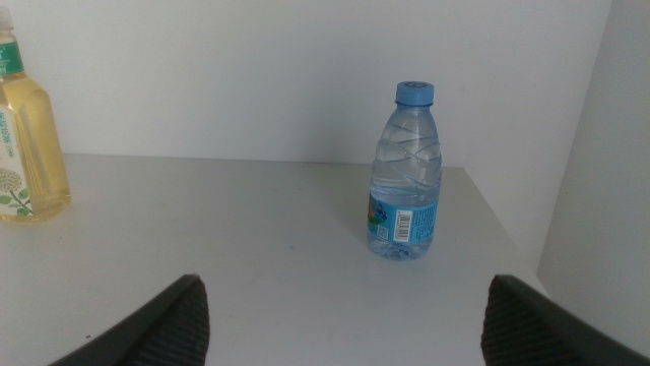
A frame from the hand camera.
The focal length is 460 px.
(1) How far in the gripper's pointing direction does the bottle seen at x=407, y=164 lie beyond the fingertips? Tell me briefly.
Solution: Approx. 285 mm.
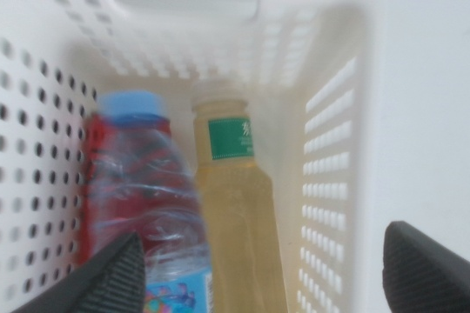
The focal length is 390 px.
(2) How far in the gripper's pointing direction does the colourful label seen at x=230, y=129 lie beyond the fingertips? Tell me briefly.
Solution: Approx. 149 mm.
